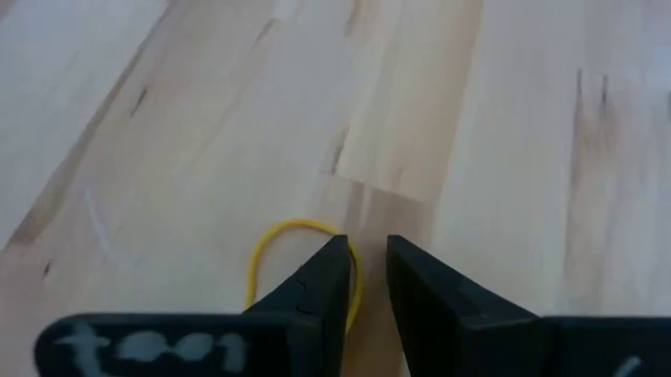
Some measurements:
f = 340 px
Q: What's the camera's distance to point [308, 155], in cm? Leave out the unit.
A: 12.2
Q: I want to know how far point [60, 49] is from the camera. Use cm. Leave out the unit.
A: 13.7
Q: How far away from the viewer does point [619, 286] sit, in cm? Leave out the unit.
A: 10.8
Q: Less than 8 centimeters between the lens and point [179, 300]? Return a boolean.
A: False
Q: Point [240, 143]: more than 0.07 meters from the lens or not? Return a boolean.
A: True
